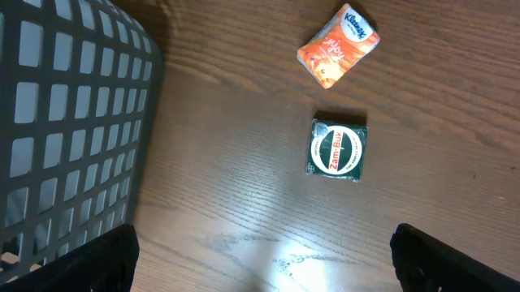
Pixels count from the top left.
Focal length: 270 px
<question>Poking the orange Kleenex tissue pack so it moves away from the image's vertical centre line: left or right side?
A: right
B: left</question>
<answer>B</answer>
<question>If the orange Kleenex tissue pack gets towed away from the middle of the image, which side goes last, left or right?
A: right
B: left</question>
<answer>B</answer>
